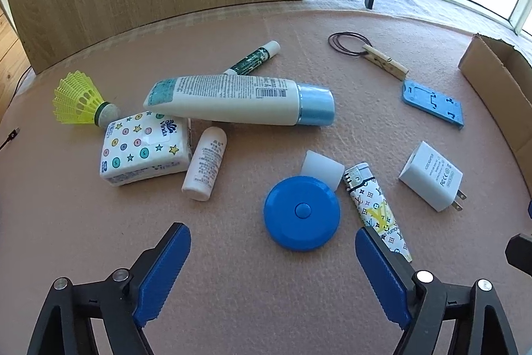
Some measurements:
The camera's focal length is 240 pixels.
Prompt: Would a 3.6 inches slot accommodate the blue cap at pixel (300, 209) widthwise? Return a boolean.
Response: true

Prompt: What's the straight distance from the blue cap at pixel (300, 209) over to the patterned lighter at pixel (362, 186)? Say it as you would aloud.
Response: two inches

